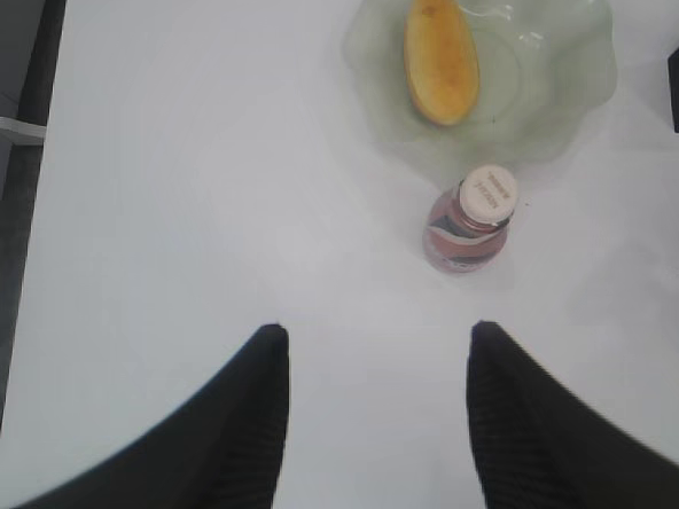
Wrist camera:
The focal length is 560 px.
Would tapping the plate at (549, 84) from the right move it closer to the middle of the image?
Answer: yes
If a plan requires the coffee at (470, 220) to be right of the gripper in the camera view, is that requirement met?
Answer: yes
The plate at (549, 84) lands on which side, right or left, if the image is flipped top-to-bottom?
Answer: right
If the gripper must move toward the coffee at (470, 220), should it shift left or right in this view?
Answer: right
